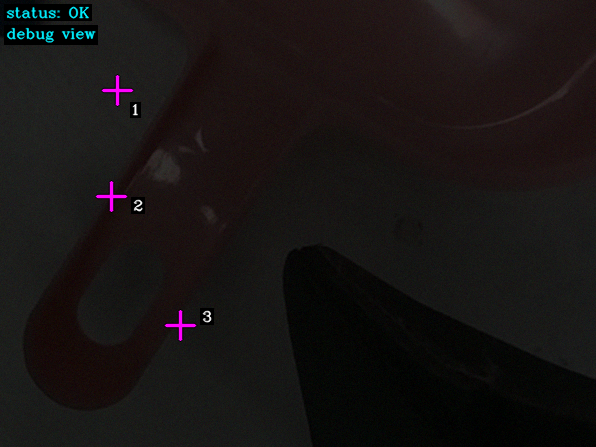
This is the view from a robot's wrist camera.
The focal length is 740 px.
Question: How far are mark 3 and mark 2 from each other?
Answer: ~5.6 cm

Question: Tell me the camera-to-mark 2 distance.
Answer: ~14.9 cm

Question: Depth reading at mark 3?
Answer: ~19.5 cm

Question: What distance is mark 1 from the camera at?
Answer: ~18.2 cm

